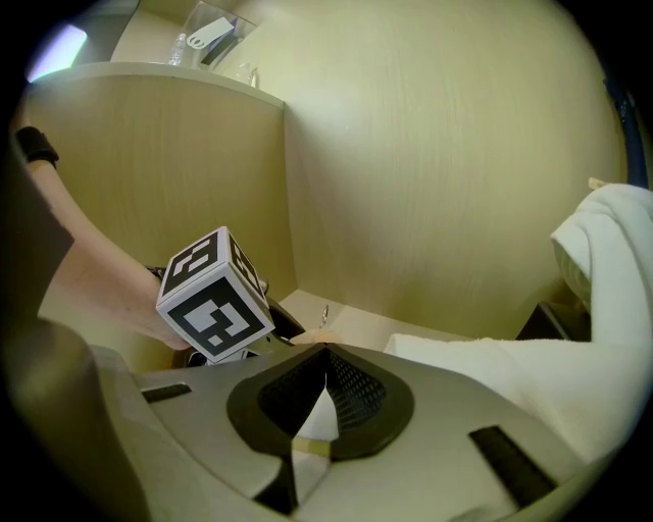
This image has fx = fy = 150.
### Of point column 414, row 166 and point column 442, row 296, which is a longer way from the camera?
Point column 442, row 296

### Quick one: depth of point column 451, row 326 (cm)?
29.0 centimetres

### Distance from point column 408, row 258 to point column 434, row 136 (cm)?
23.7 centimetres

### How far apart, point to point, are point column 442, row 296 and point column 451, row 326 (cm)?
9.1 centimetres

### Is point column 275, row 190 located more distant from the camera compared to point column 423, row 209? Write 1 for yes and 0 for no.
1

### Point column 408, row 258 is how far from the camera (cm)?
29.7 centimetres

